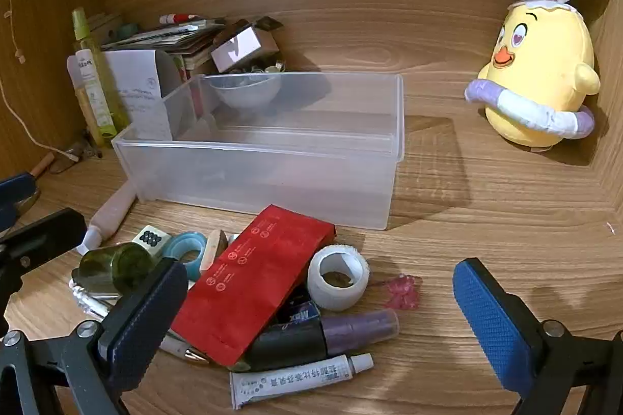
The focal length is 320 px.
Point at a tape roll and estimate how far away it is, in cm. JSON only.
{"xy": [344, 259], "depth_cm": 20.3}
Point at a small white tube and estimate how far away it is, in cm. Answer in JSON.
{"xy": [259, 386], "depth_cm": 14.4}
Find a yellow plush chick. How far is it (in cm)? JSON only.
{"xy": [542, 59], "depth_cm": 24.2}
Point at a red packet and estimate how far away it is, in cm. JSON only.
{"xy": [222, 314], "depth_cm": 16.3}
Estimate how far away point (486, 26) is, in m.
0.359
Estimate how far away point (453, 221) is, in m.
0.247
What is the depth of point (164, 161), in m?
0.256
